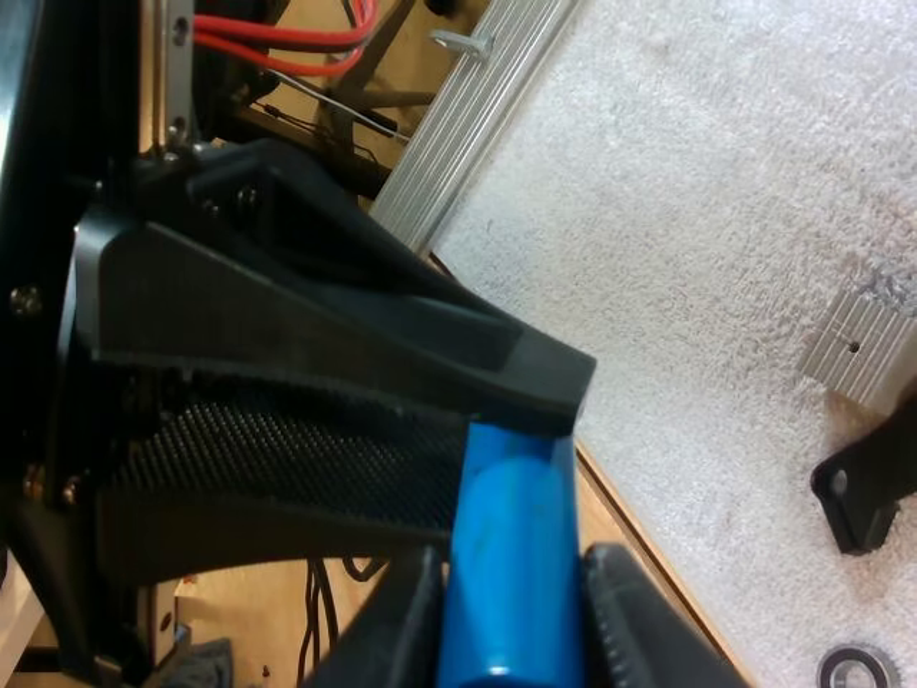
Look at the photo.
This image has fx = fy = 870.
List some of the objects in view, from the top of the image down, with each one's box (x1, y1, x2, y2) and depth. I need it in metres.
1. ribbed metal block: [371, 0, 579, 254], 0.649 m
2. ribbed metal block: [800, 292, 917, 414], 0.360 m
3. black plastic bracket: [811, 397, 917, 555], 0.364 m

